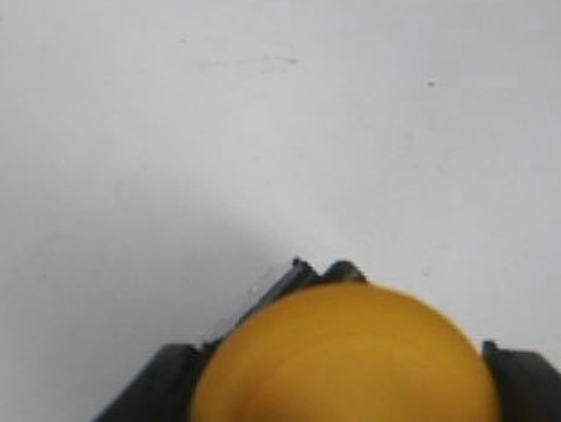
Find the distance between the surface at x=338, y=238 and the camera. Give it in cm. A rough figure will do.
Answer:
24 cm
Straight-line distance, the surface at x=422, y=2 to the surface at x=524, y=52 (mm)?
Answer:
33 mm
